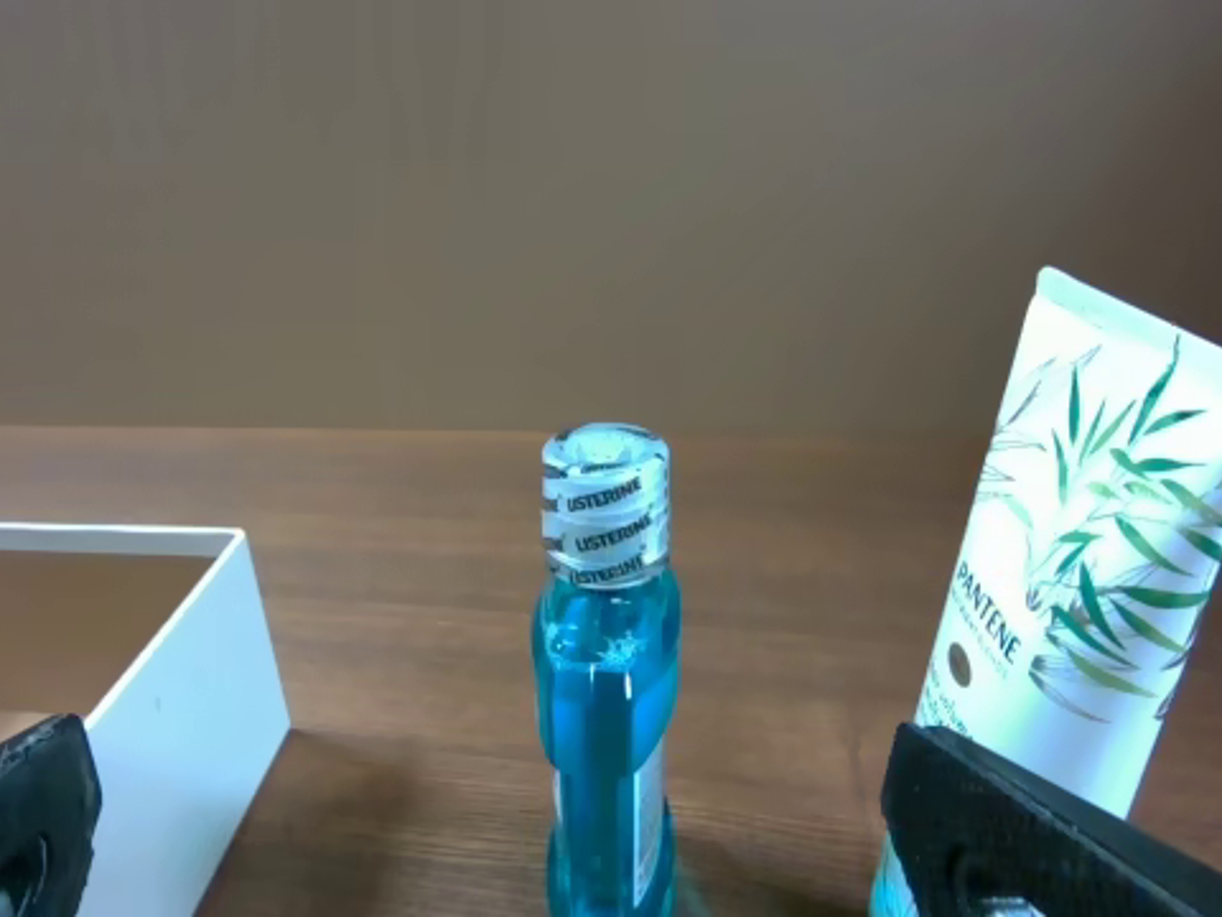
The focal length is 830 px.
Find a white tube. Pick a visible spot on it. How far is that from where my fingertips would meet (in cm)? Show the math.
Where the fingertips would meet: at (510, 759), depth ≈ 9.5 cm
White tube: at (1139, 419), depth ≈ 14.8 cm
Forward = object depth - fingertip depth = 14.8 - 9.5 = 5.3 cm
Right of the fingertips ≈ 11.4 cm
Down from the fingertips ≈ -4.1 cm
Straight-line distance = √(forward² + right² + down²) = √(5.3² + 11.4² + (-4.1)²) = 13.2 cm
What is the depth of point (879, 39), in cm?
47.9
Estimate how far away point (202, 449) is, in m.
0.649
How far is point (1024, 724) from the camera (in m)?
0.172
